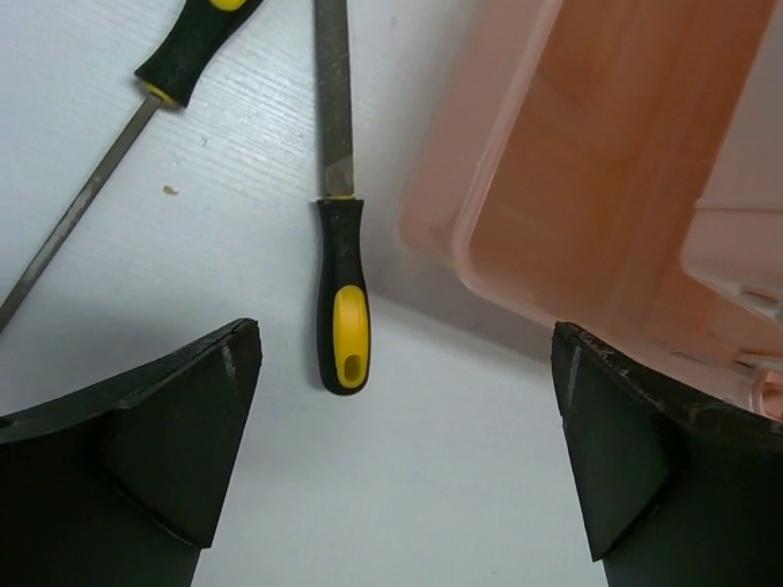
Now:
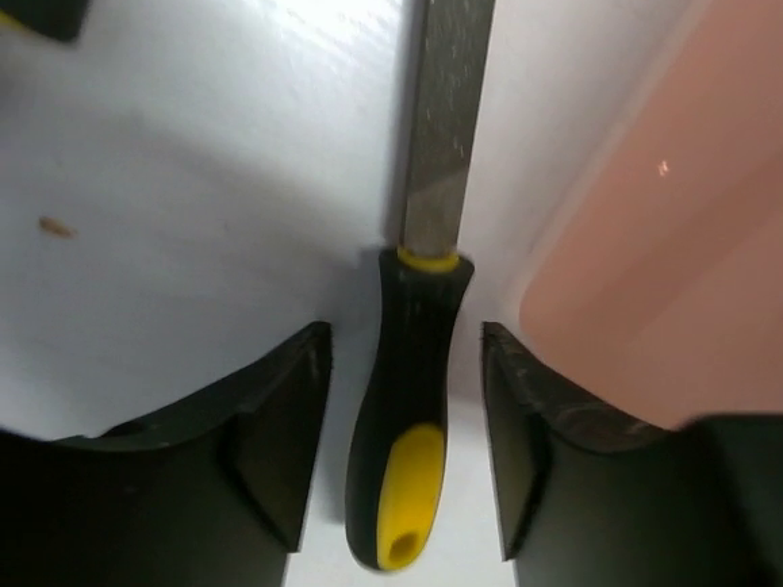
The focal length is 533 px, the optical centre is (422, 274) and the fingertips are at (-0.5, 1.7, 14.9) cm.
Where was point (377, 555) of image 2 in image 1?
[338, 374]
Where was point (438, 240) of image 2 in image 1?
[343, 187]
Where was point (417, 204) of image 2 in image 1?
[330, 172]
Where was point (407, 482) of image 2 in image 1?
[345, 317]
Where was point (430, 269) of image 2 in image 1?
[341, 199]
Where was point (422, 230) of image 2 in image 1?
[334, 184]
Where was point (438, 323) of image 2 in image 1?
[350, 220]
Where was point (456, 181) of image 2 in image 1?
[347, 160]
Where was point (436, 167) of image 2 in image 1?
[336, 153]
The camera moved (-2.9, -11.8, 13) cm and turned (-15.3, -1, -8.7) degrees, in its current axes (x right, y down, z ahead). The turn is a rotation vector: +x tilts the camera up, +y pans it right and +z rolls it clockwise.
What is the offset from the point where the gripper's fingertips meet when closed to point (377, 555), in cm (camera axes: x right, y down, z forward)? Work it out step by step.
Same point in image 1: (338, 374)
Lens distortion: small
Without the rotation = (338, 374) rotated by (15.3, 1, 8.7) degrees = (345, 218)
Disparity in y = 218 - 555 = -337 px
Pixels from centre = 218 - 274 = -56 px
Depth = (focal length * move down - pixels from centre * move ahead) / disparity = (533 * (-11.8) - (-56) * 13) / (-337) = (-6289.4 - (-728)) / (-337) = -5561.4 / (-337) = 16.5 cm
Right of the camera = (x - centre x) * depth / focal length = (377 - 422) * 16.5 / 533 = -1.4 cm
Down from the camera = (y - centre y) * depth / focal length = (555 - 274) * 16.5 / 533 = 8.7 cm
From the fingertips = (right, down, depth) - fingertips = (-1.4, 8.7, 16.5) - (-0.5, 1.7, 14.9) = (-0.9, 7.0, 1.6) cm
Would the fingertips close on that exact spot? no
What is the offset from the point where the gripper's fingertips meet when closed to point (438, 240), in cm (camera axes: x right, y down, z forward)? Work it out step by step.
Same point in image 1: (343, 187)
Lens distortion: small
Without the rotation = (343, 187) rotated by (15.3, 1, 8.7) degrees = (373, 20)
Disparity in y = 20 - 240 = -220 px
Pixels from centre = 20 - 274 = -254 px
Depth = (focal length * move down - pixels from centre * move ahead) / disparity = (533 * (-11.8) - (-254) * 13) / (-220) = (-6289.4 - (-3302)) / (-220) = -2987.4 / (-220) = 13.6 cm
Right of the camera = (x - centre x) * depth / focal length = (438 - 422) * 13.6 / 533 = 0.4 cm
Down from the camera = (y - centre y) * depth / focal length = (240 - 274) * 13.6 / 533 = -0.9 cm
From the fingertips = (right, down, depth) - fingertips = (0.4, -0.9, 13.6) - (-0.5, 1.7, 14.9) = (0.9, -2.6, -1.3) cm
Would the fingertips close on that exact spot? no
